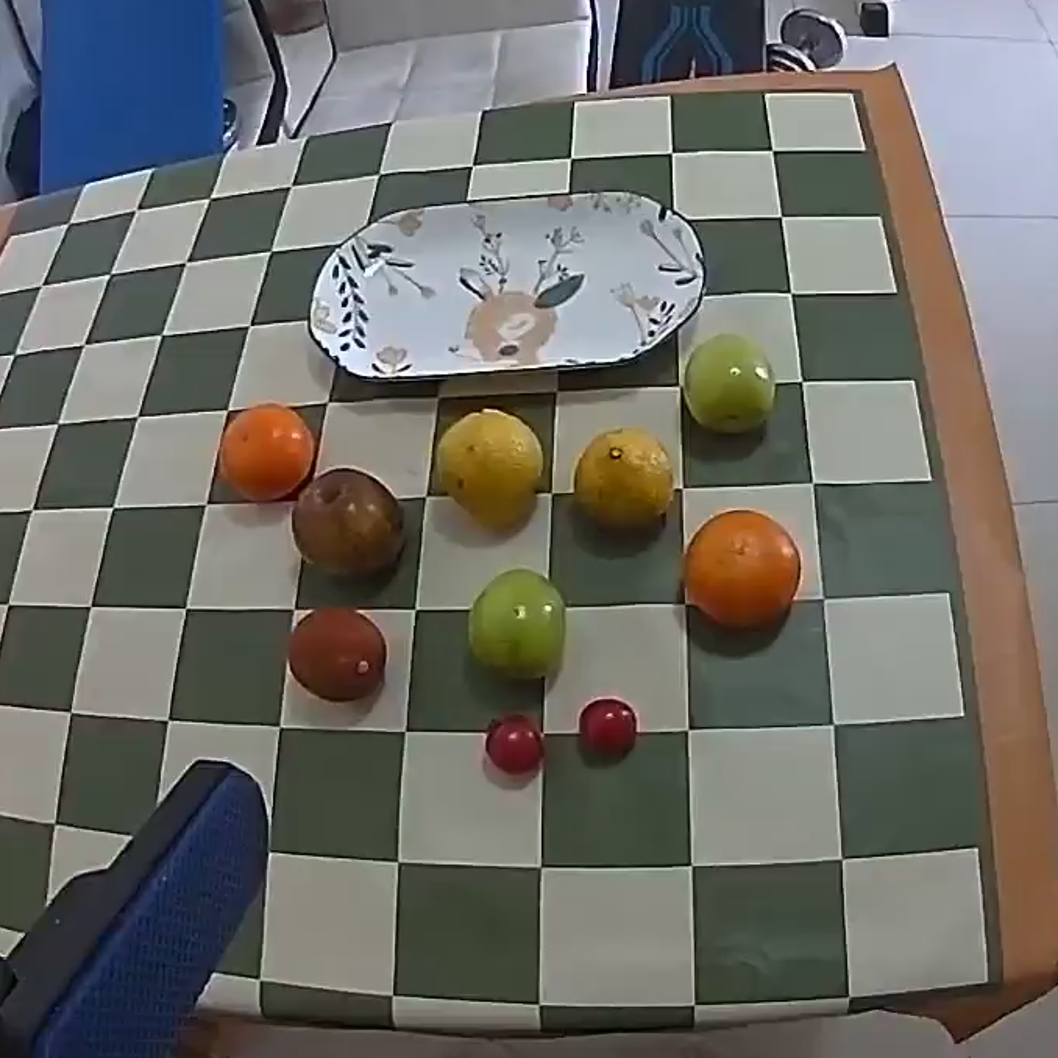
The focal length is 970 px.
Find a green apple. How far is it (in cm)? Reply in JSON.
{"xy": [520, 620], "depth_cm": 49.6}
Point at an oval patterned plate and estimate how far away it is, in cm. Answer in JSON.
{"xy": [529, 281], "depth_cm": 65.3}
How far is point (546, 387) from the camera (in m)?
0.618
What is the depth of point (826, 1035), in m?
1.006
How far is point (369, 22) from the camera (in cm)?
125.7
